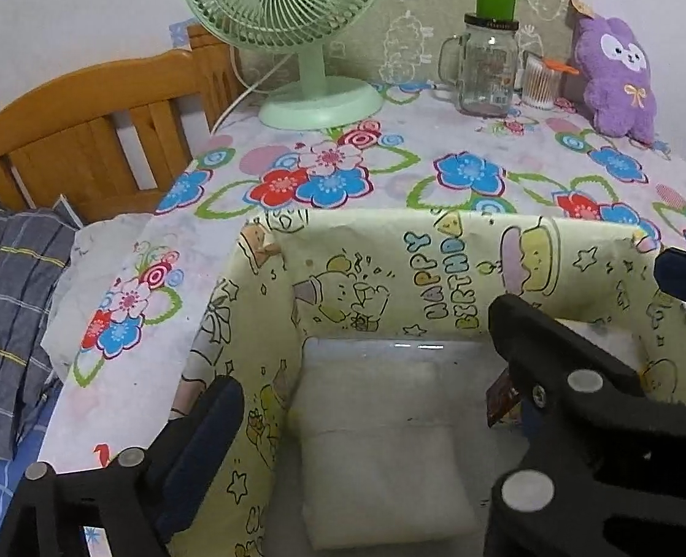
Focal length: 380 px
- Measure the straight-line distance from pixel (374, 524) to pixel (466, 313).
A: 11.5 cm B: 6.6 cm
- A: 11.5 cm
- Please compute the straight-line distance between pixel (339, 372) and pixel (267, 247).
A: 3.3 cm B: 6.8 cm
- B: 6.8 cm
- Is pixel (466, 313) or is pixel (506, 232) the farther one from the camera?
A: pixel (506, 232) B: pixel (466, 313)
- B: pixel (466, 313)
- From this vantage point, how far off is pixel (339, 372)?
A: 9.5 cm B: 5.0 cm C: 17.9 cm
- C: 17.9 cm
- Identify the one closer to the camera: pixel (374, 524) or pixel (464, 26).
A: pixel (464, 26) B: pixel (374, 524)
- B: pixel (374, 524)
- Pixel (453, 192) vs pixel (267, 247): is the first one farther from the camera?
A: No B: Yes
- B: Yes
